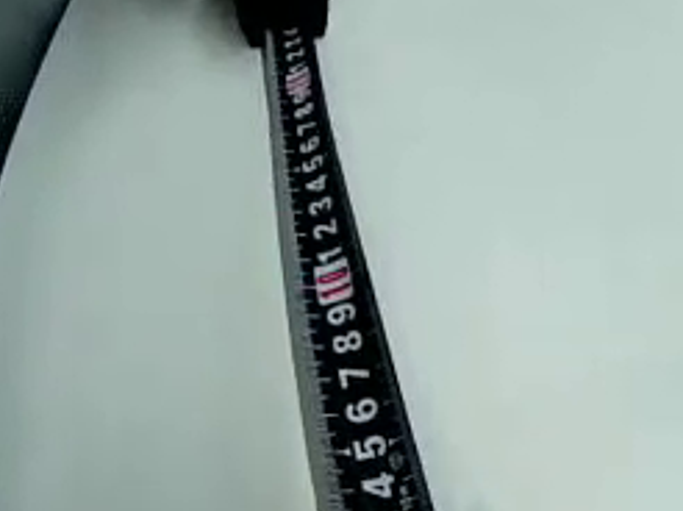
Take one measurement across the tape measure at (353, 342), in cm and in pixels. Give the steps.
Actual size ≈ 2.5 cm
Edges: (296, 358), (384, 334)
Apparent size = sqrt((384 - 296)^2 + (358 - 334)^2) = 91 px
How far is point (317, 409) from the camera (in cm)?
14.7
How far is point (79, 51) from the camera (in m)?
0.26
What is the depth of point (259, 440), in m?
0.15
